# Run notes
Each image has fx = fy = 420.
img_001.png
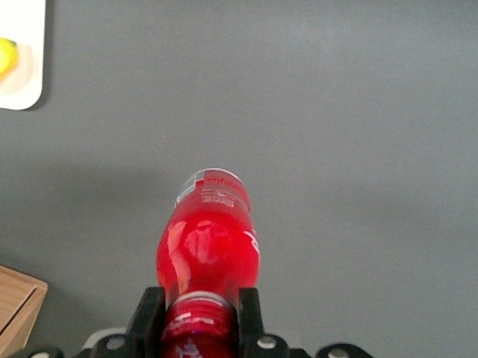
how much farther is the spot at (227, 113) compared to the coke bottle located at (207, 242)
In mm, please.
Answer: 395
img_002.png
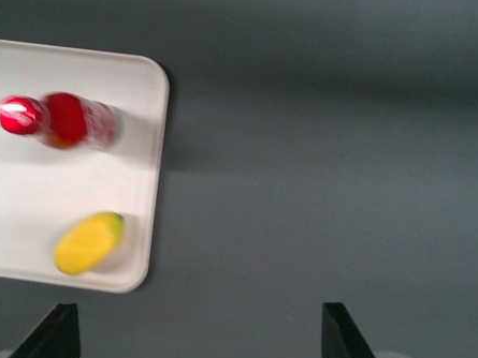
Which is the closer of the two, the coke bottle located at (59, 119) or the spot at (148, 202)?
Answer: coke bottle located at (59, 119)
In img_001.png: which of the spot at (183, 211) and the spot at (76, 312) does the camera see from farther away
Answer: spot at (76, 312)
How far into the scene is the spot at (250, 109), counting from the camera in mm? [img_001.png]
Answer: 579
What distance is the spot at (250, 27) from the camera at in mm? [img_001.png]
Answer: 547
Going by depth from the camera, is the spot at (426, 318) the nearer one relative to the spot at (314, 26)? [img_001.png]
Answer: no
